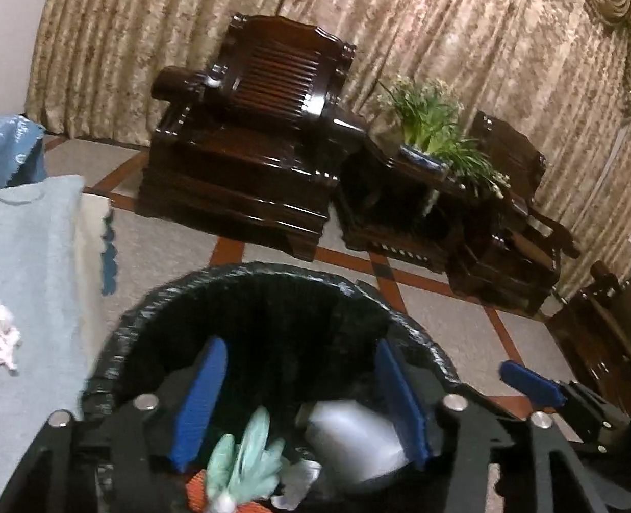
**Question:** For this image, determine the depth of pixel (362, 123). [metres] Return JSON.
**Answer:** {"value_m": 1.11}

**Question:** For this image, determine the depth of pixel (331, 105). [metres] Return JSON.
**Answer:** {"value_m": 1.52}

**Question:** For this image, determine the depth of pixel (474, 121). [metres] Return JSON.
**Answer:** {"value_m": 1.75}

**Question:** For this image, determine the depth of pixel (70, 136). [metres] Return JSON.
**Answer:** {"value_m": 1.59}

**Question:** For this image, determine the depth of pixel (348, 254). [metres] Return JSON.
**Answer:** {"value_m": 1.50}

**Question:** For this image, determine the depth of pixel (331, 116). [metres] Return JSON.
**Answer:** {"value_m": 1.09}

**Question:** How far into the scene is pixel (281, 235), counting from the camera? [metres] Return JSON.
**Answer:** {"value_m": 1.37}

